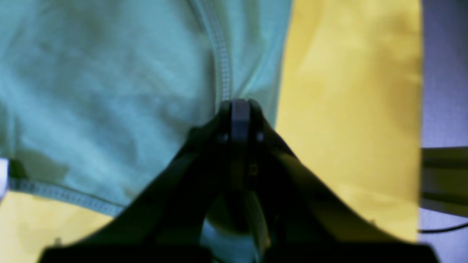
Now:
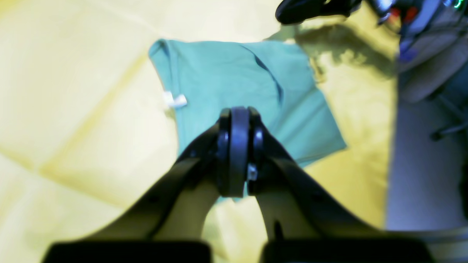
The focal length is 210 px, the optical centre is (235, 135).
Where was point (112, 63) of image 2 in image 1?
out of view
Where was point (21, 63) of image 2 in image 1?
out of view
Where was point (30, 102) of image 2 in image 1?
out of view
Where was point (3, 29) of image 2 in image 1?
out of view
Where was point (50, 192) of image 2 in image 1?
out of view
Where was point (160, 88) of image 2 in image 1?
out of view
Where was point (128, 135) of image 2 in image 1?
out of view
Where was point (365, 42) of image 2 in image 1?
out of view
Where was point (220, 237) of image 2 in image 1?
out of view
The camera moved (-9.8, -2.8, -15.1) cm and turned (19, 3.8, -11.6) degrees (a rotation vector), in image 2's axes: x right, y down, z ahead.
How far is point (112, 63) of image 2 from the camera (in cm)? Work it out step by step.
Match in image 1: out of view, so can't triangulate
Estimated depth ≈ 24.7 cm
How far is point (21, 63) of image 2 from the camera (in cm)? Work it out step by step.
Match in image 1: out of view, so can't triangulate
Estimated depth ≈ 21.5 cm
